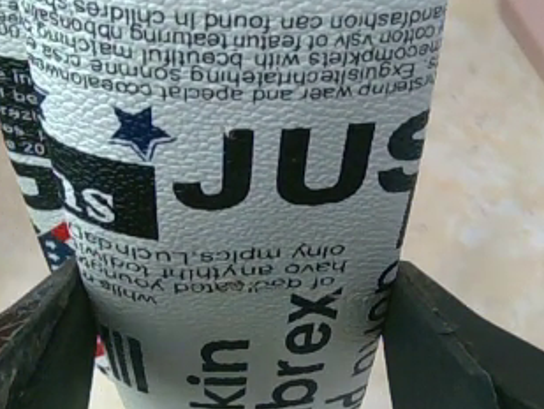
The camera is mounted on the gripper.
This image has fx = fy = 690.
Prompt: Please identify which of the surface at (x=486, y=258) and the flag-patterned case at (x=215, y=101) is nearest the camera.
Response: flag-patterned case at (x=215, y=101)

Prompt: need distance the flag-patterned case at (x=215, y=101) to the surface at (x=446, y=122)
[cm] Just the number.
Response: 37

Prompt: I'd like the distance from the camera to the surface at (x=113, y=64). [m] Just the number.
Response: 0.09

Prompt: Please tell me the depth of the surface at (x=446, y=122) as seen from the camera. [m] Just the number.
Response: 0.44

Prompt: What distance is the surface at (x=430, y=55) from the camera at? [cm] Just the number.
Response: 10

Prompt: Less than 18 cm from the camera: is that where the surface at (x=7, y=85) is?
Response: yes

